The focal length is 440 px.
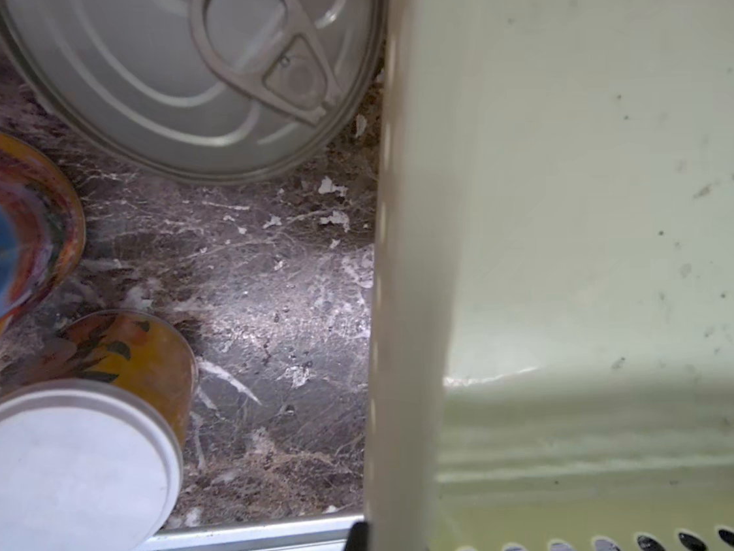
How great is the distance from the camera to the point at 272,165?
0.334 feet

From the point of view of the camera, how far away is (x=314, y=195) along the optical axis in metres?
0.210

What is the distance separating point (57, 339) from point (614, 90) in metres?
0.217

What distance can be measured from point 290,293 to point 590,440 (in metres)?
0.144

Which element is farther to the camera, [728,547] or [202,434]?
[202,434]

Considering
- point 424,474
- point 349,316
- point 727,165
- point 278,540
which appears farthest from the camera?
point 278,540

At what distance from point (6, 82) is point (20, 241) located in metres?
0.077

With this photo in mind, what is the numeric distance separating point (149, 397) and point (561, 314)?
14.1 cm

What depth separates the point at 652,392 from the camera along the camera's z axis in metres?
0.141

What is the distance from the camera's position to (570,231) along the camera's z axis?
0.125 metres

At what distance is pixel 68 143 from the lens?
18.4 cm

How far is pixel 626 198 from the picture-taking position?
123mm

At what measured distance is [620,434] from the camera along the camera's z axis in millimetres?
143

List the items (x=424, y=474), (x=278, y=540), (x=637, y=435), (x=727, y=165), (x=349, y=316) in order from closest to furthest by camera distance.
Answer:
(x=424, y=474), (x=727, y=165), (x=637, y=435), (x=349, y=316), (x=278, y=540)

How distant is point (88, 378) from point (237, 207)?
88 mm

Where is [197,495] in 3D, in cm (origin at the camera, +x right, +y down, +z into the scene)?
(-9.1, 11.1, 23.8)

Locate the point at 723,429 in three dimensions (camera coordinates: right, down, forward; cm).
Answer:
(12.6, 5.1, 14.6)

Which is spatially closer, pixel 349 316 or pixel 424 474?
pixel 424 474

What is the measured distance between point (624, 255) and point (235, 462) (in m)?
0.210

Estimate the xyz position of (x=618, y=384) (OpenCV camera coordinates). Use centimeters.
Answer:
(8.3, 3.4, 13.9)

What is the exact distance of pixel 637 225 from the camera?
0.413 ft

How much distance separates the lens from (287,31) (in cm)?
9.5

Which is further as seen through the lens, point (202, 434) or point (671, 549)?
point (202, 434)
